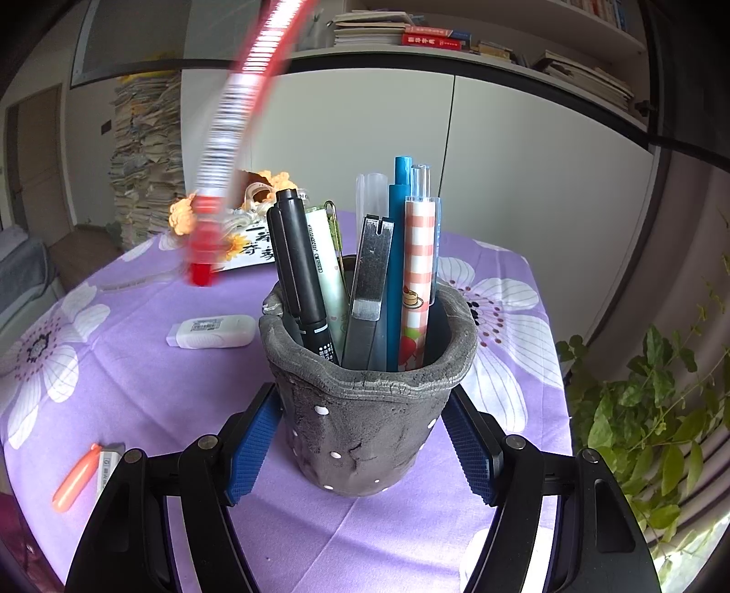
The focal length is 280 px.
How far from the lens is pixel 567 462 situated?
6.1 centimetres

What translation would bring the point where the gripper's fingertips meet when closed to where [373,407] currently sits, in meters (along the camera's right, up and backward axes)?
(0.002, 0.012, 0.061)

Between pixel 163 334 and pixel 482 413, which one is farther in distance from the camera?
pixel 163 334

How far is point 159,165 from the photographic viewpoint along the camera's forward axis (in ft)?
2.621

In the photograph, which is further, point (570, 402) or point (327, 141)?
point (327, 141)

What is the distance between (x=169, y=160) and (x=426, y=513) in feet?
3.951

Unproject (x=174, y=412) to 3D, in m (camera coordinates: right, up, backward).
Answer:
(-0.124, -0.066, -0.148)

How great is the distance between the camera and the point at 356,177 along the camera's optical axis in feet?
2.027

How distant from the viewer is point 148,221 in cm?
100.4

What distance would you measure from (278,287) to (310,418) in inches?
1.82

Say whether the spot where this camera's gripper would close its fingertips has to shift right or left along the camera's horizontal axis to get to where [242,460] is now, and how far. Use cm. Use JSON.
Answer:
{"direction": "left", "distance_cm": 3.6}

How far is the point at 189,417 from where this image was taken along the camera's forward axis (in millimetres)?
147

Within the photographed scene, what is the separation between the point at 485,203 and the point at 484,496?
0.621 meters

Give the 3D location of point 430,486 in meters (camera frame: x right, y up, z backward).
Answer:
(0.037, -0.094, -0.128)

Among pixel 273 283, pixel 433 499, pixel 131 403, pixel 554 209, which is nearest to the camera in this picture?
pixel 433 499

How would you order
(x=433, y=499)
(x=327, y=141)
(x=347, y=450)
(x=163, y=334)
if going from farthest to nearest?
(x=327, y=141)
(x=163, y=334)
(x=433, y=499)
(x=347, y=450)

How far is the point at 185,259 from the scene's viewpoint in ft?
1.013

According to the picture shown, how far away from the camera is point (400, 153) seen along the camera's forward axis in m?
0.554

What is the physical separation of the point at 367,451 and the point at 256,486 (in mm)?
83

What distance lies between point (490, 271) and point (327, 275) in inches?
11.69

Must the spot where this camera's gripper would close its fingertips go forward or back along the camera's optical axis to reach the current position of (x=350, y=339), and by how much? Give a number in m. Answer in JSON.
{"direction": "back", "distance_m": 0.029}

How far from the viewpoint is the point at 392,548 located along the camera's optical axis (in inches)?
3.93

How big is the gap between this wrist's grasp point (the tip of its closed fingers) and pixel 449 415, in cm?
4.4

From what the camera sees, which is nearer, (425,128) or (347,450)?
(347,450)

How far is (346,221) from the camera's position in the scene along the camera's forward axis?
425 millimetres

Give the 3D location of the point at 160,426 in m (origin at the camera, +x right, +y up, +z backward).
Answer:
(-0.130, -0.074, -0.136)

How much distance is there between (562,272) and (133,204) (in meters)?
1.750
